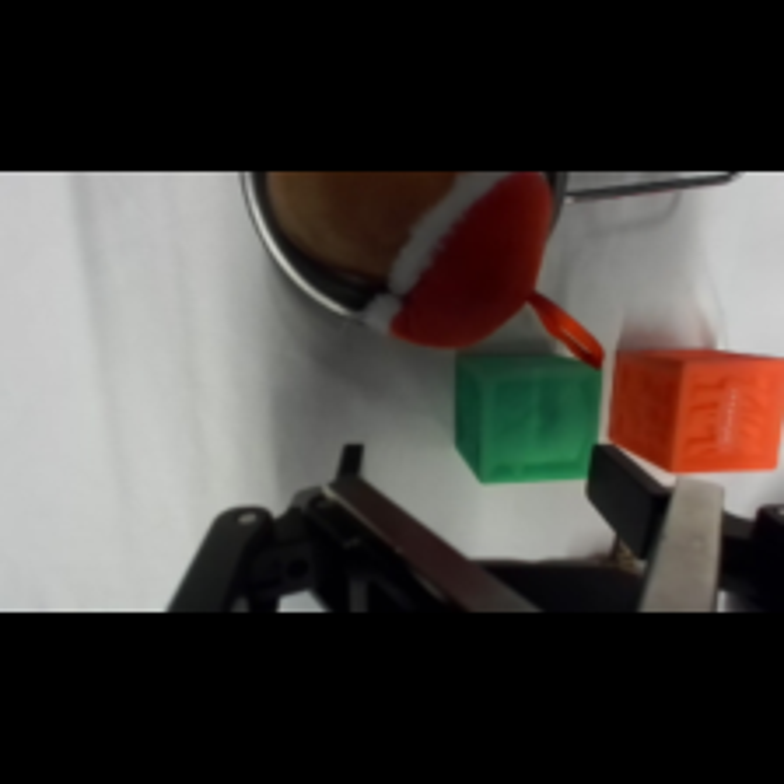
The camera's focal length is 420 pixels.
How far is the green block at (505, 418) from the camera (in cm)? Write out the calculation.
Real size ≈ 6.7 cm
Edges: (456, 418), (596, 418)
Size in the image = 596 − 456 = 140 px
Depth = focal length × real size ÷ size in the image = 420 × 6.7 ÷ 140 = 20.1 cm
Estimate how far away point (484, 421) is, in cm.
19.7
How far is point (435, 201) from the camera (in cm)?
13.8
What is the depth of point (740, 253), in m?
0.232
